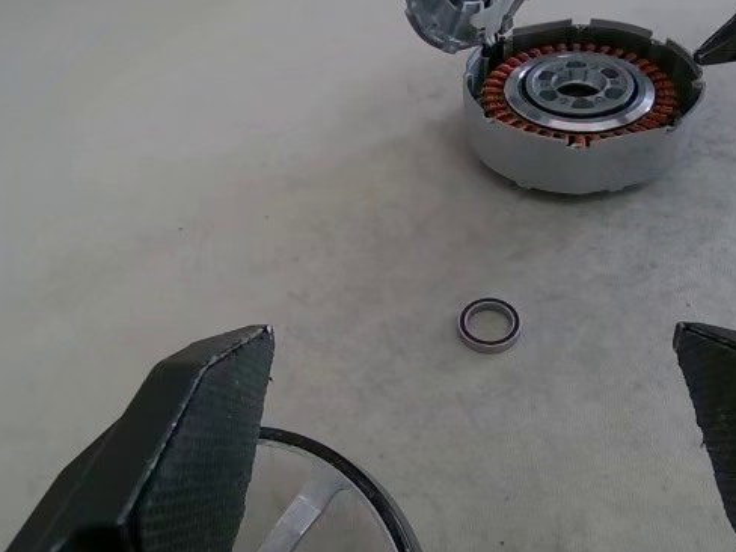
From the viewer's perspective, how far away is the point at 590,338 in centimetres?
16.1

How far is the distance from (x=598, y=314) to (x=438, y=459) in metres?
0.064

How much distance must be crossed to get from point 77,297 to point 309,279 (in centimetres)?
7.7

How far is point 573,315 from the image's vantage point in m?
0.167

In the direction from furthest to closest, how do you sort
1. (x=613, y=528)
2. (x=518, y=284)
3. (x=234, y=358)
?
(x=518, y=284) > (x=613, y=528) > (x=234, y=358)

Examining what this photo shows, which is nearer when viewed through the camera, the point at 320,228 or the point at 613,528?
the point at 613,528

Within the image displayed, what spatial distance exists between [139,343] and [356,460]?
78mm

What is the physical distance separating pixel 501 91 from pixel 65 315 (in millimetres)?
169

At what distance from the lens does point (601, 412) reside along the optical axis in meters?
0.147

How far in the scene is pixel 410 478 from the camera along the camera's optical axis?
0.467 ft

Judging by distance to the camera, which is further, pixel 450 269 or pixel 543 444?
pixel 450 269

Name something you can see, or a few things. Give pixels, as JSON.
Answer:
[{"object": "small metal ring", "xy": [487, 325]}]

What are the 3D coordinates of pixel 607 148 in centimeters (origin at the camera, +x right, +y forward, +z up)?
(8.0, 19.3, 4.3)

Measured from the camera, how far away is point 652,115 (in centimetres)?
20.1

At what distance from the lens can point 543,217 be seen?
0.196 meters

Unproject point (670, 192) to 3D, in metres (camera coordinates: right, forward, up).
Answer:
(0.105, 0.197, 0.029)

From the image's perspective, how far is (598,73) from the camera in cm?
21.6

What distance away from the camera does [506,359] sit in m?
0.161
